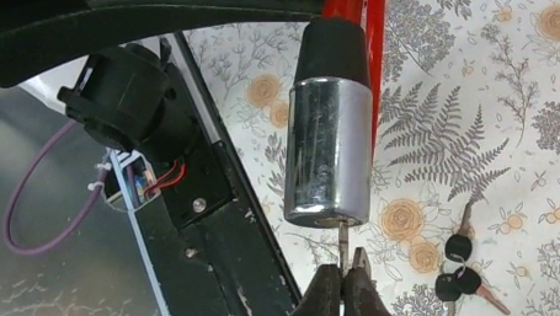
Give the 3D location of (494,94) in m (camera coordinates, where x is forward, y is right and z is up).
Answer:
(0.480, 0.199, 0.060)

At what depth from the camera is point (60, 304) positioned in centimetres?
59.1

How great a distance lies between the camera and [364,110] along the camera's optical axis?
0.508 feet

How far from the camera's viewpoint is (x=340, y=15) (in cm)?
16.9

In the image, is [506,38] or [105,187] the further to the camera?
[105,187]

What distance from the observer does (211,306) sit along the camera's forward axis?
1.682 feet

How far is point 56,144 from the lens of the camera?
689mm

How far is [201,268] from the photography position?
533 millimetres

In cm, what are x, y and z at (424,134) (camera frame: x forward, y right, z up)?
(49.4, 13.6, 2.2)

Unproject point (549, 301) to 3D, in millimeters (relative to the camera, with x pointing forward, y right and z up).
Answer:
(393, 215, -114)

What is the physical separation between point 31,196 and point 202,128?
239 millimetres

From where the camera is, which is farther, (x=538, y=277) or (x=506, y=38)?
(x=506, y=38)

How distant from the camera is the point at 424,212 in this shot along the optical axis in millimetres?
465

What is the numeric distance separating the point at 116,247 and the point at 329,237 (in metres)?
0.24

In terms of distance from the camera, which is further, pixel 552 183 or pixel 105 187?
pixel 105 187

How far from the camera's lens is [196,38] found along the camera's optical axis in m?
0.66

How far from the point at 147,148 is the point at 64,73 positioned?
11.1 cm

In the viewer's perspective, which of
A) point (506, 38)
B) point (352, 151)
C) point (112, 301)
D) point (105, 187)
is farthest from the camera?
point (105, 187)

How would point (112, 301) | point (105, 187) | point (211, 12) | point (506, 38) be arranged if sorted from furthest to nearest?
point (105, 187) → point (112, 301) → point (506, 38) → point (211, 12)

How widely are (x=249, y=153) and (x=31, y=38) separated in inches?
15.58

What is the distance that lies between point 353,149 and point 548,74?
0.39 metres

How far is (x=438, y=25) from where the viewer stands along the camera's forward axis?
0.53 meters

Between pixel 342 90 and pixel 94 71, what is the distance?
1.218 ft
